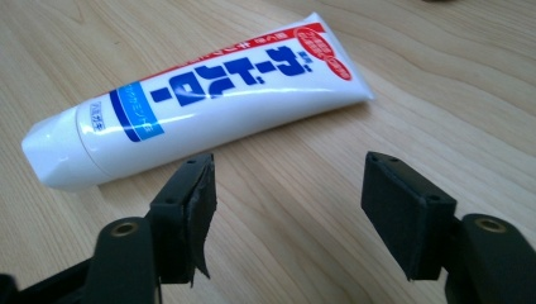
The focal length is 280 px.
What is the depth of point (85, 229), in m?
0.141
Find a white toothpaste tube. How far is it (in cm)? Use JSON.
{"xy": [283, 76], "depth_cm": 13.2}
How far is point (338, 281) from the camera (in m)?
0.114
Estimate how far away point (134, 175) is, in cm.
14.7
